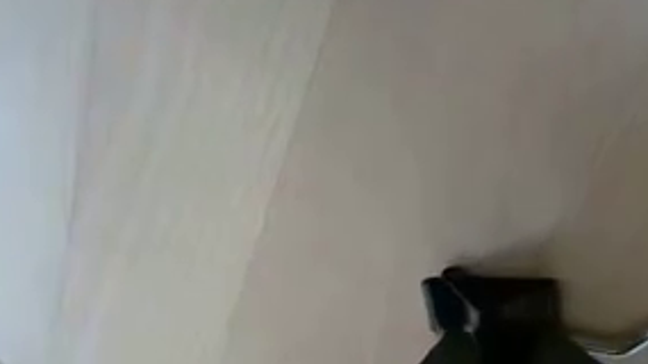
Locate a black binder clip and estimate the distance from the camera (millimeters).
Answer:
(503,305), 104 millimeters

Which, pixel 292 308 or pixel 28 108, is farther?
pixel 28 108

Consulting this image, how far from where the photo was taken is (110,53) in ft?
0.477

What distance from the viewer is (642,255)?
9.7 centimetres

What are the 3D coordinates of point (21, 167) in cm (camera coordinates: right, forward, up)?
(-6.6, 17.1, 0.3)

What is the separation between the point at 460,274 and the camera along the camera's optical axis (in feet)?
0.371

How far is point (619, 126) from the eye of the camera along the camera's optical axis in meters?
0.095

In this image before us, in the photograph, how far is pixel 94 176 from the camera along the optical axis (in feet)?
0.517

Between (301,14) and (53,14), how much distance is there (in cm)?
5.8

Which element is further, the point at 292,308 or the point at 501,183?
the point at 292,308

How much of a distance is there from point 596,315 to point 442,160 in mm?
32

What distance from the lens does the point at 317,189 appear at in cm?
12.6

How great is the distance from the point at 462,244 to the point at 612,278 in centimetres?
2.3

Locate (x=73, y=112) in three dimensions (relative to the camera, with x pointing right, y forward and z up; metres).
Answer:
(-0.049, 0.156, 0.014)

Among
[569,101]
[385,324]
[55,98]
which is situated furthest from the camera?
[55,98]

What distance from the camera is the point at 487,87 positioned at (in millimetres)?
104

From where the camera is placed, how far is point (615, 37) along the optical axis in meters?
0.092

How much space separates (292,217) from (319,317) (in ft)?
0.062
